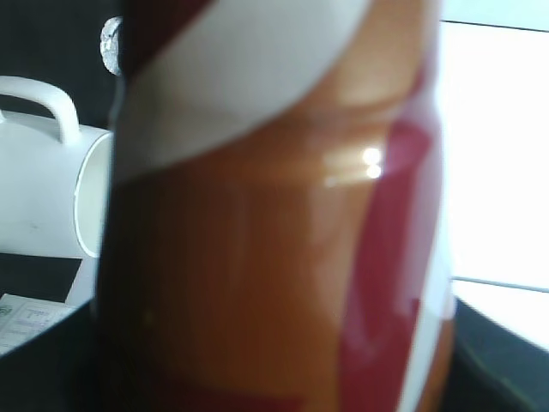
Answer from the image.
Operator: From this vantage point, how far off is pixel (35, 145), in inches?
Robot: About 8.2 in.
Operator: What distance separates pixel (44, 168) from the camera, in inches?
Robot: Estimated at 8.1 in.
Operator: How far does pixel (60, 172) lie from the point of view of this shot, in inches?
Robot: It's 8.1 in away.
Operator: distance camera pixel (89, 34)
I need it in inches.
Robot: Its depth is about 13.5 in.
Operator: What distance separates pixel (87, 51) from pixel (64, 114), in inches?
Robot: roughly 6.7 in
Operator: Give me the depth of pixel (64, 114). I need it in inches.
Robot: About 7.8 in.
Operator: I want to know how far pixel (87, 51) is from the camera. I need it in inches.
Robot: 13.4 in, roughly.
